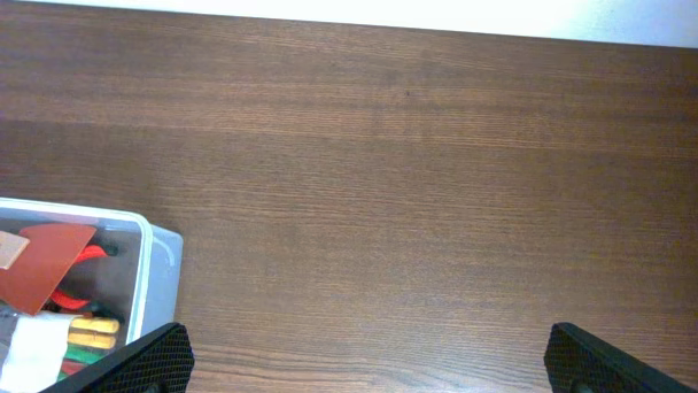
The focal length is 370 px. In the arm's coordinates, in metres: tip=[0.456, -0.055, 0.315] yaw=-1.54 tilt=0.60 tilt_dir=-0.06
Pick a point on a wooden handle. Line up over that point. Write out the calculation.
Wooden handle: at (103, 325)
Going straight down, the gripper lands at: (346, 286)
Offset right in the image ~ -0.240 m
Offset up in the image ~ -0.040 m
Image right, in the arm's axes = (cos(yaw), sin(yaw)) = (cos(-1.54), sin(-1.54)) = (0.031, -1.000)
Image up, in the arm's axes = (-sin(yaw), cos(yaw)) = (1.000, 0.031)
Move = offset right * image right + offset up * image up = -0.240 * (0.031, -1.000) + (-0.040) * (1.000, 0.031) = (-0.047, 0.239) m
New position = tip + move = (0.456, -0.055) + (-0.047, 0.239) = (0.409, 0.184) m
Distance to move = sqrt((-0.047)**2 + 0.239**2) = 0.244 m
Lined up before moving (within 0.02 m)? 0.244 >= 0.02, so no
